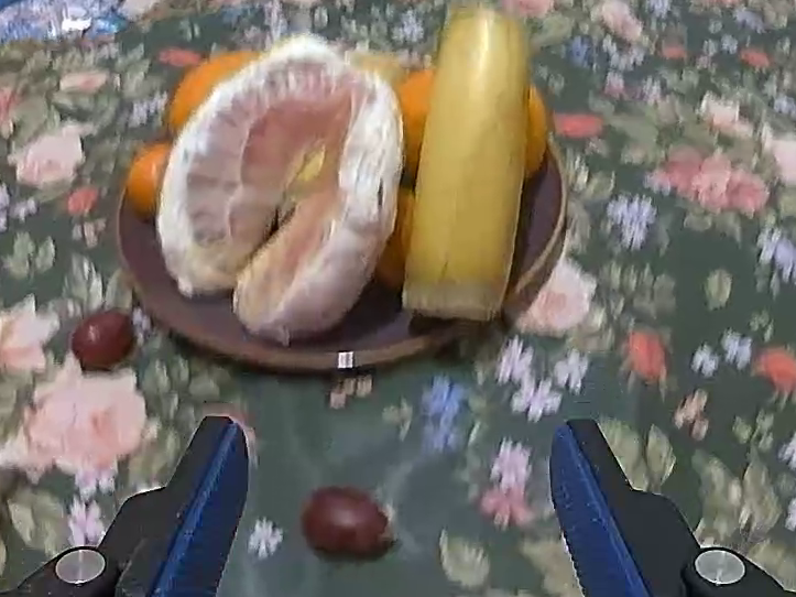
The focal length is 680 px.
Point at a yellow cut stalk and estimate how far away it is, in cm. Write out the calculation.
Pixel: (471, 153)
Edges: (421, 155), (522, 168)
Size in pixels = sqrt((522 - 421)^2 + (168 - 155)^2) = 102 px
Physical size: about 3.3 cm
Distance = focal length * physical size / size in pixels = 680 * 3.3 / 102 = 22.0 cm
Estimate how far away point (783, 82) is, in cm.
40.1
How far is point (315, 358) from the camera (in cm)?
22.6
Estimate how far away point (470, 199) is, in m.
0.215
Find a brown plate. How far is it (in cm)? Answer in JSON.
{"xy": [380, 332], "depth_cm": 23.8}
